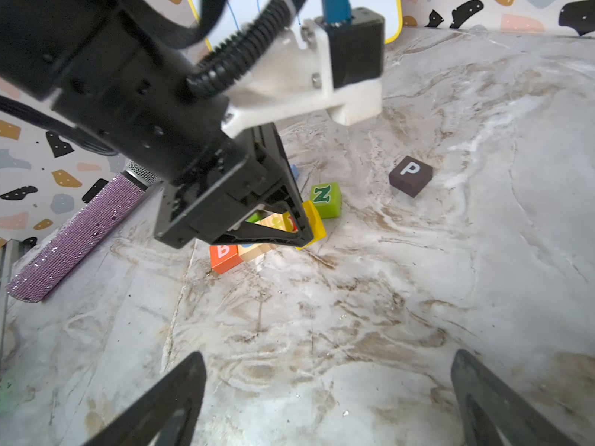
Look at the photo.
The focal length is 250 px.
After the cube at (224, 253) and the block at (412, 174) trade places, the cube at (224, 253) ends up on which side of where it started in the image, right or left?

Right

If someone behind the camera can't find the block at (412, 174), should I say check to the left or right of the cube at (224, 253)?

Right

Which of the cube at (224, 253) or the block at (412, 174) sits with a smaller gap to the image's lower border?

The cube

